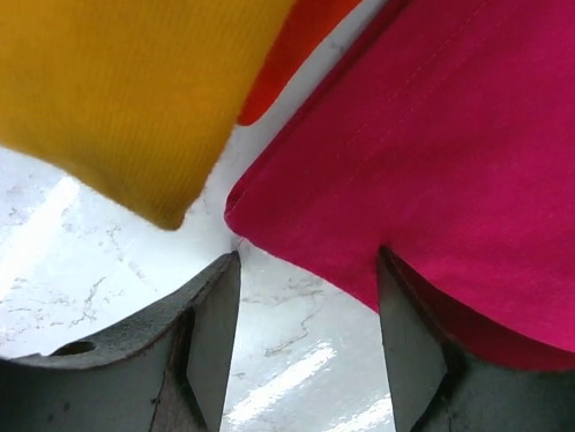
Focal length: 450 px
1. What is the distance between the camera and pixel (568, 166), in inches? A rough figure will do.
5 in from the camera.
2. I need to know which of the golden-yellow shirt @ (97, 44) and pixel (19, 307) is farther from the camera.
Pixel (19, 307), I'd say.
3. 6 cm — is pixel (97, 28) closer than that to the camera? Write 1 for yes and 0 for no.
1
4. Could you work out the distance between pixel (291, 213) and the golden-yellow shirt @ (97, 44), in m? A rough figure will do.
Roughly 0.10 m.
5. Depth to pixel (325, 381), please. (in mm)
It's about 186 mm away.
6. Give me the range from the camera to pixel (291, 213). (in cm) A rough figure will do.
Approximately 14 cm.
